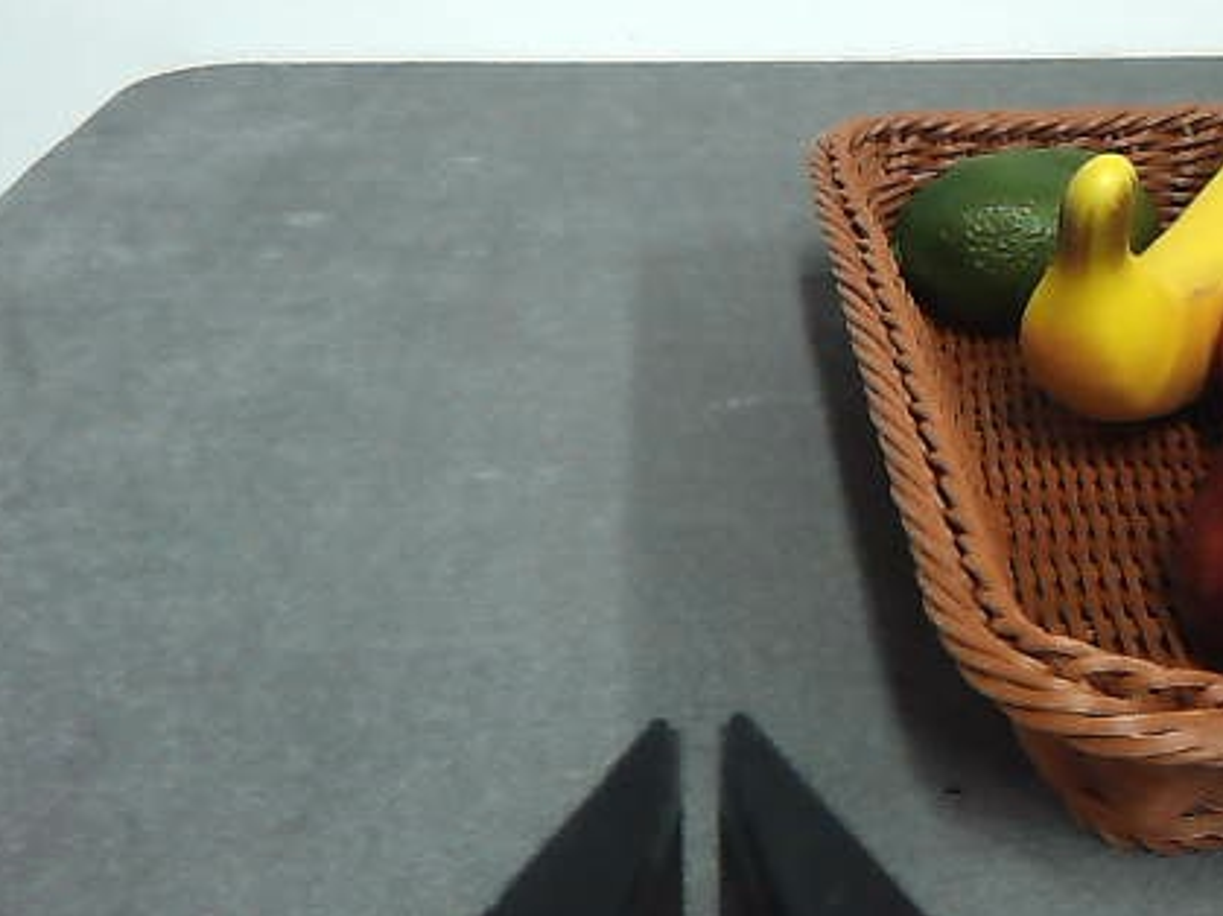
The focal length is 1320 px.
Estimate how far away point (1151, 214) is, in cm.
41.4
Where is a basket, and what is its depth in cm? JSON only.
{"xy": [1040, 511], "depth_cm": 34.3}
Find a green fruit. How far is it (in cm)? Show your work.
Pixel: (976, 234)
Edges: (941, 317), (1012, 151)
Apparent span = sqrt((1012 - 941)**2 + (317 - 151)**2) = 181 px
Actual span ~ 5.5 cm
Depth = focal length * actual span / apparent span = 1320 * 5.5 / 181 = 40.1 cm
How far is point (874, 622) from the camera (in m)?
0.322
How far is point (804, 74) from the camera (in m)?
0.702
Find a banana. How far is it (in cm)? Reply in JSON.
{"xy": [1119, 334], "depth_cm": 32.5}
